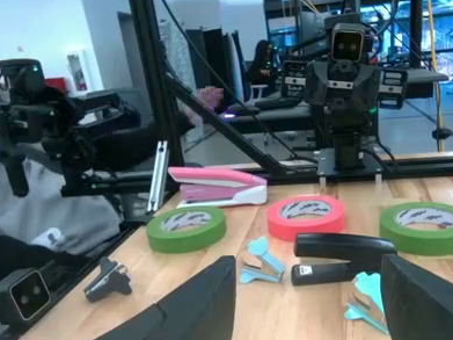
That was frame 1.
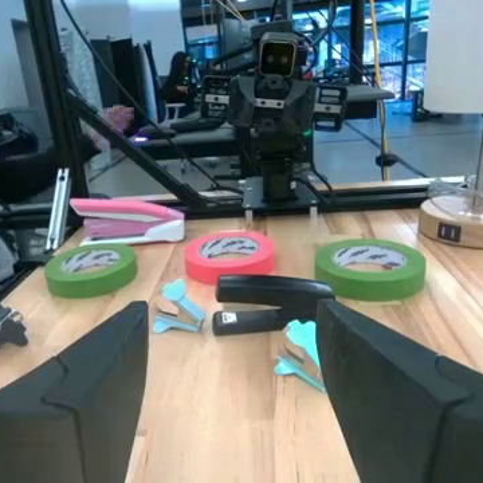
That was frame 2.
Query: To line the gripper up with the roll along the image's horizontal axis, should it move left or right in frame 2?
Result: Right.
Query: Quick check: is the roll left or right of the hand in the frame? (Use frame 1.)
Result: Right.
